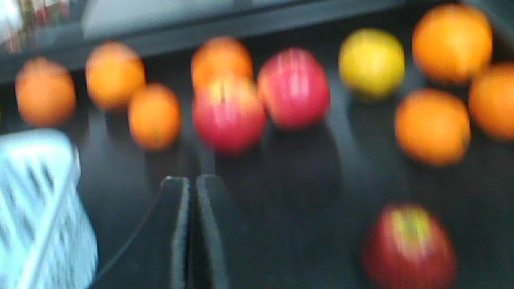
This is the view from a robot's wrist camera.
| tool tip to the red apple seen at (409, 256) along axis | 22.0 cm |
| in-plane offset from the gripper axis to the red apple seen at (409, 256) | 17.4 cm to the right, 19.4 cm down |
